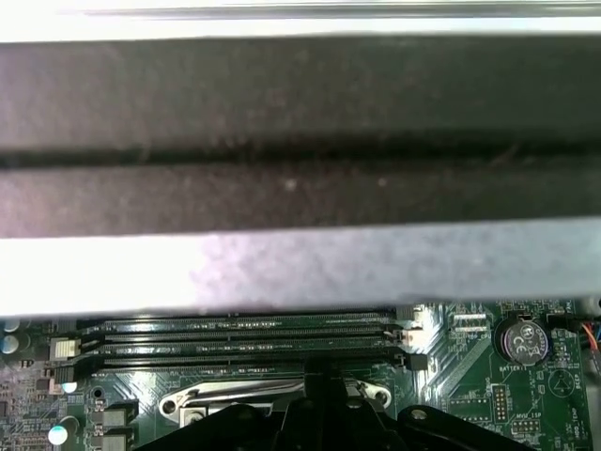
Prompt: I want to know how far the point at (x=311, y=334) is from the camera. Answer in cm. Just the number.
Response: 16.8

Prompt: Camera distance of the point at (x=380, y=372)? Answer in cm. Just the number.
Response: 16.8

Prompt: Give me the range from the camera to the point at (x=112, y=361). Answer in cm. Just the number.
Response: 16.4

Prompt: Camera-to-point at (x=582, y=338) range? Answer in cm. Just the number.
Response: 17.3

Prompt: please estimate depth for the point at (x=457, y=312)
Answer in cm. Just the number.
Response: 17.2

Prompt: The point at (x=47, y=421) — depth? Answer in cm. Just the number.
Response: 16.2

Prompt: depth of the point at (x=491, y=334)
Answer in cm. Just the number.
Response: 17.2

